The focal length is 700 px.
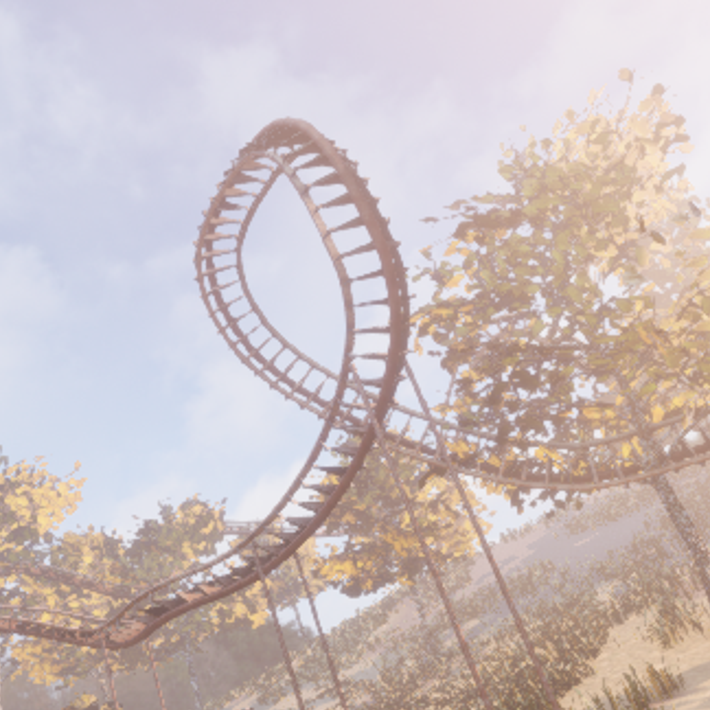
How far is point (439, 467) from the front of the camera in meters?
31.4

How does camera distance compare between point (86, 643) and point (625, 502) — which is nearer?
point (86, 643)

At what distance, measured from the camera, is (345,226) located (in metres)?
21.4

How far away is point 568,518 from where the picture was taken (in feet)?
249

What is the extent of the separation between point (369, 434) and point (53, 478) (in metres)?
62.1

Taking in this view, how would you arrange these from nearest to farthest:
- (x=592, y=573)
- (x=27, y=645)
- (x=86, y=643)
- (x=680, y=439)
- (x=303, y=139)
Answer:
(x=303, y=139)
(x=680, y=439)
(x=86, y=643)
(x=592, y=573)
(x=27, y=645)

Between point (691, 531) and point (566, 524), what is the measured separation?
46731 millimetres

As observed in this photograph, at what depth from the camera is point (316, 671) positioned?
63184 mm

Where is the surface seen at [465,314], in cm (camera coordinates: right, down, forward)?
(444, -150, 3053)

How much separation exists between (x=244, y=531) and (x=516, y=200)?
53755 millimetres

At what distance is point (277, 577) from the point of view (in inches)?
2791

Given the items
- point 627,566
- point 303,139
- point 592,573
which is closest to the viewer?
point 303,139

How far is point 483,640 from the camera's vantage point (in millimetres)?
45248

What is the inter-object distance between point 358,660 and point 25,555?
34.2 meters

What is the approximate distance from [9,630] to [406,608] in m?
44.8

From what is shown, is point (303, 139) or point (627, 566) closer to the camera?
point (303, 139)

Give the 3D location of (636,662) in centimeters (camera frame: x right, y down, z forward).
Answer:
(1101, 1241, 2832)

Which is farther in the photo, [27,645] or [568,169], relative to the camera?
[27,645]

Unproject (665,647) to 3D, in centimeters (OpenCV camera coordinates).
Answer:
(1198, 1166, 2816)

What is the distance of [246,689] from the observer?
68601 mm

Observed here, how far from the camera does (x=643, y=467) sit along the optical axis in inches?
1116

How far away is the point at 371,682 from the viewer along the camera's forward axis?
159 ft

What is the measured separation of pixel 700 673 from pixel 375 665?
31861 mm
